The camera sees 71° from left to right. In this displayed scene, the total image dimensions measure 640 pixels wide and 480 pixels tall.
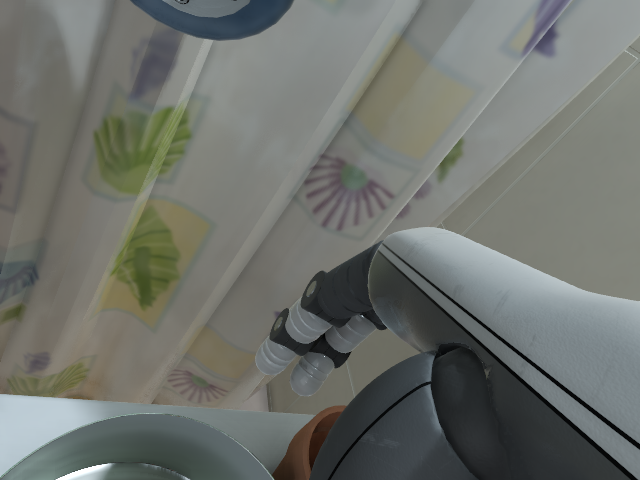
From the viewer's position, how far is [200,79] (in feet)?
1.482

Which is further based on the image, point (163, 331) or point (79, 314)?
point (163, 331)

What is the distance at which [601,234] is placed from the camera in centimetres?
52.0

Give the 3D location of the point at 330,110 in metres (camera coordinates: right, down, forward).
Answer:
(0.011, -0.135, 0.466)

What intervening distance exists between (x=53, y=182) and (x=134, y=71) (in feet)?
0.583

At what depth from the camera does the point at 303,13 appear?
420mm

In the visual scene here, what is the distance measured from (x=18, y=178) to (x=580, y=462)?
0.510 meters

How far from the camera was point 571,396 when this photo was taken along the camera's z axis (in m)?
0.077

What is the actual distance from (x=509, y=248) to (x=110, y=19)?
0.544 metres

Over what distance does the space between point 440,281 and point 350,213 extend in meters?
0.425

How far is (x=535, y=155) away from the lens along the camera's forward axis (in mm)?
626

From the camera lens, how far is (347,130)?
19.66 inches

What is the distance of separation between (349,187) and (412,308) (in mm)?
399

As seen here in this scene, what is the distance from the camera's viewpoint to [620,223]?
0.505m

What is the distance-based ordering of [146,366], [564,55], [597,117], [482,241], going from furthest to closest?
[146,366]
[482,241]
[597,117]
[564,55]

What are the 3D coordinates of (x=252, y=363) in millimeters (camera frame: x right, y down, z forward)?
(-118, 216, 782)

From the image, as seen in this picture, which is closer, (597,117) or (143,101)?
(143,101)

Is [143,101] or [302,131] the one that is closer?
[143,101]

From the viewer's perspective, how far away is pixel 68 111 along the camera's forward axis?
421 mm

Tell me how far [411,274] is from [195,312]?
23.04 inches

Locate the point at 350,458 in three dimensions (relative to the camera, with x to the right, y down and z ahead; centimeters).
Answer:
(0.7, 4.9, 10.1)

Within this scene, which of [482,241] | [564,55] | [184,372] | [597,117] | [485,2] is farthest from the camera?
[184,372]

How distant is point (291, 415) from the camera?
44.2 centimetres
